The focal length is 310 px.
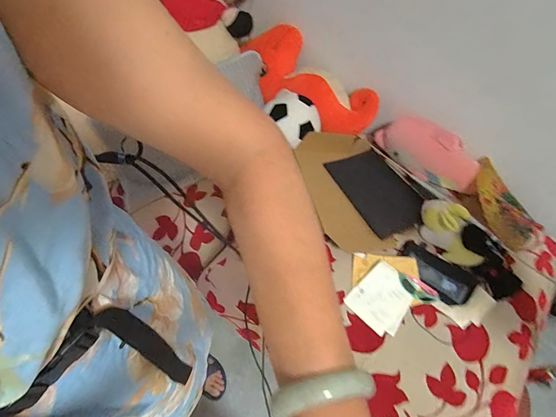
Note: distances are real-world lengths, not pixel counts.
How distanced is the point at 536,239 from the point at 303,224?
1190mm

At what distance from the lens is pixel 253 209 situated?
0.238 metres

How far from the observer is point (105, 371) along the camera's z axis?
362 millimetres

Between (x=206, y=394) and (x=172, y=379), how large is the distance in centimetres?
77.7

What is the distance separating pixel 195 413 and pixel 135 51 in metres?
1.284

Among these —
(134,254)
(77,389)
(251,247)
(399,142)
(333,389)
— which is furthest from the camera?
(399,142)

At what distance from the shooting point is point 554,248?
1094mm

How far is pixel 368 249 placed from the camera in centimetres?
100.1

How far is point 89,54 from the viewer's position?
6.63 inches

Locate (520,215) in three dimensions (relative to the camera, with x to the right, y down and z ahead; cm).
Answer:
(83.8, 2.4, 108.4)

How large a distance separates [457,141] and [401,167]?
194mm

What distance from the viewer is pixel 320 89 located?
124.8cm

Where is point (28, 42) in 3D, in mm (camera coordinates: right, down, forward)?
(-123, -82, 156)

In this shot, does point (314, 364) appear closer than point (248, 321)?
Yes

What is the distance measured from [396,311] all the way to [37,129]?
3.052ft

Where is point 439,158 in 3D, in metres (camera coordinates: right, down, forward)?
(0.551, -0.171, 1.072)

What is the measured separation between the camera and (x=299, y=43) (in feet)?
4.104

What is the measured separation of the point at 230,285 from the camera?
3.181ft

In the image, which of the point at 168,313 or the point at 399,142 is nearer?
the point at 168,313

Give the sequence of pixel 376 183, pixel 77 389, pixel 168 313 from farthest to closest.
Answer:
pixel 376 183 → pixel 168 313 → pixel 77 389

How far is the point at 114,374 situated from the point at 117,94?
0.342 m

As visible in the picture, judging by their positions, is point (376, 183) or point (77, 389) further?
point (376, 183)

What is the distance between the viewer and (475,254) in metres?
0.940
